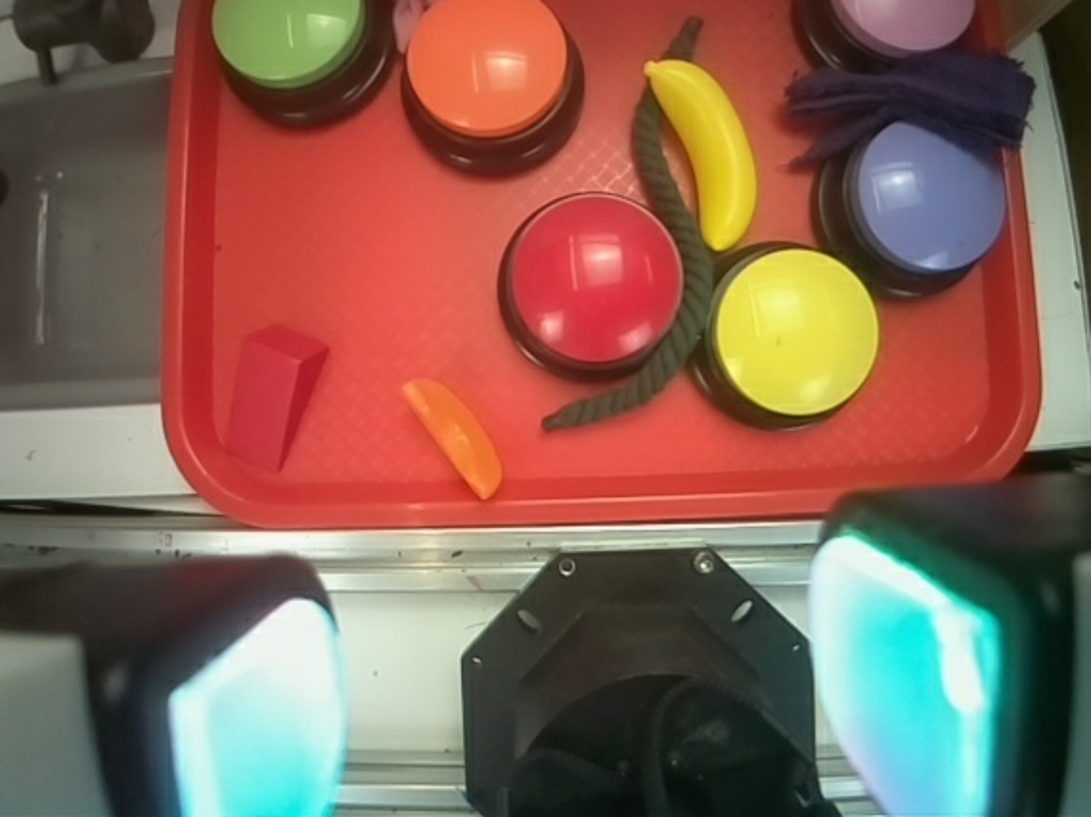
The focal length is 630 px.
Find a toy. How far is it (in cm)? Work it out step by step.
Location: (703, 150)
Endpoints: (681, 62), (744, 236)
Apparent size = √((744 − 681)² + (236 − 62)²) = 185 px
Actual size ≈ 8.4 cm
Depth = focal length × actual size ÷ apparent size = 630 × 8.4 ÷ 185 = 28.6 cm
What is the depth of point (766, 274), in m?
0.269
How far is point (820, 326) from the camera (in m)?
0.267
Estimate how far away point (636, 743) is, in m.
0.193
